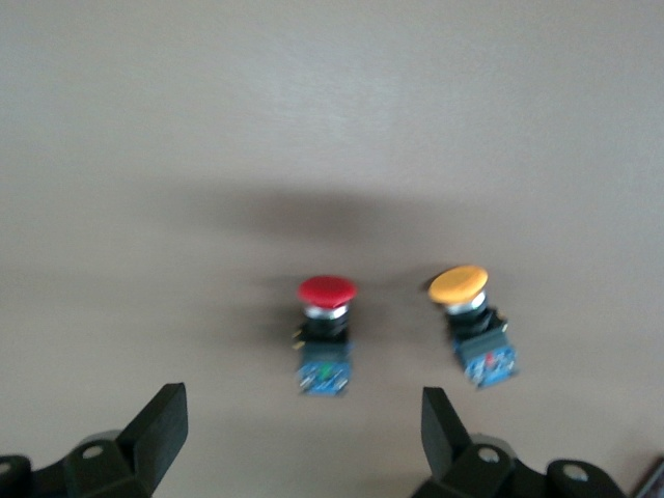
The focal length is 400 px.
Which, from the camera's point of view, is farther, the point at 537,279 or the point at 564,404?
the point at 564,404

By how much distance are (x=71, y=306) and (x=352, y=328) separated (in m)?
0.210

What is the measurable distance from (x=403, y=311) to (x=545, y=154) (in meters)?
0.145

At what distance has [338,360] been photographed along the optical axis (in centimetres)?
26.9

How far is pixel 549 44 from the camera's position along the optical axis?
0.251 metres

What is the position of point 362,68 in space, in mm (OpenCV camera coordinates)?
(18, -116, 256)

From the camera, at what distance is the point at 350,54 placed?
0.254m

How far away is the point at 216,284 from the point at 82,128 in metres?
0.137

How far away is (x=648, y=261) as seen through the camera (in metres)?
0.284

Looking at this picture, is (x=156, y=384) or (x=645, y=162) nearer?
(x=645, y=162)

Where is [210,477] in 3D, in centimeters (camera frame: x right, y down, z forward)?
(-10.4, 18.9, 33.1)

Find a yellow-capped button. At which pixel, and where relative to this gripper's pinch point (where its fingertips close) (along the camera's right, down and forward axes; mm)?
(473,327), offset (104, -8, 105)

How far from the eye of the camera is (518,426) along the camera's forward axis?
1.040 ft

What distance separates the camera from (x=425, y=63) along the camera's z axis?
25.5 centimetres

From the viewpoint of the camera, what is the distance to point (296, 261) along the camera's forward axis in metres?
0.287

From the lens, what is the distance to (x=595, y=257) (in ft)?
0.932

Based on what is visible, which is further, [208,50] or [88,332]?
[88,332]

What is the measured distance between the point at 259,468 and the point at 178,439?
217 millimetres
